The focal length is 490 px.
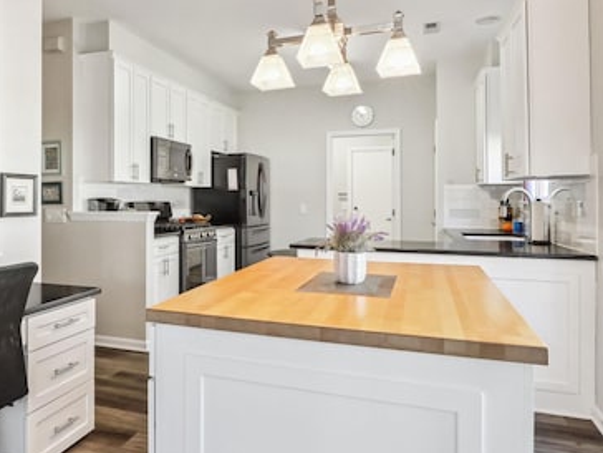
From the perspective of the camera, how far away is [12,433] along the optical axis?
2.00 meters

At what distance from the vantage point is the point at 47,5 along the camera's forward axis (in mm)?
3493

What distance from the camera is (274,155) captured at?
22.1 ft

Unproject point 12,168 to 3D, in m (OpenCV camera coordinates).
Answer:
(-1.50, -0.30, 2.36)

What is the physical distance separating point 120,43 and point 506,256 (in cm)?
341

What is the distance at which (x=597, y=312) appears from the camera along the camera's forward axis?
289 centimetres

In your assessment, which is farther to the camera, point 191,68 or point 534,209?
point 191,68

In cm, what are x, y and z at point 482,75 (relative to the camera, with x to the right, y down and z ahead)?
(159, -137, 461)

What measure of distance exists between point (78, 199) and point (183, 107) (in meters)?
1.69

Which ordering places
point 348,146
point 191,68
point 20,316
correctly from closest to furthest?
point 20,316 → point 191,68 → point 348,146

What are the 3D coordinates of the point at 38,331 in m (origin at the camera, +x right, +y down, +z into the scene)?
(-1.12, 0.45, 2.00)

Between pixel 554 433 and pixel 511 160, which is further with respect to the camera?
pixel 511 160

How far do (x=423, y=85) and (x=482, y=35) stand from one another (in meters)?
1.58

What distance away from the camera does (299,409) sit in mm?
1332

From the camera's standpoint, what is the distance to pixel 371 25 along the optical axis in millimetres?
4383

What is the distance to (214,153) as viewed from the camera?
233 inches

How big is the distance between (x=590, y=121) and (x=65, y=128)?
11.9 ft

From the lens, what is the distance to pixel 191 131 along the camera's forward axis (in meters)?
5.31

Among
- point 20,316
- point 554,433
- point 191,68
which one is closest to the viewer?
point 20,316

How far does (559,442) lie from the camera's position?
2.70 m

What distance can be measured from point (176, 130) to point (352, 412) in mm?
4200

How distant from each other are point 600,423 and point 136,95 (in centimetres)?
394

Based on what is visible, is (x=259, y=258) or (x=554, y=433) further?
(x=259, y=258)
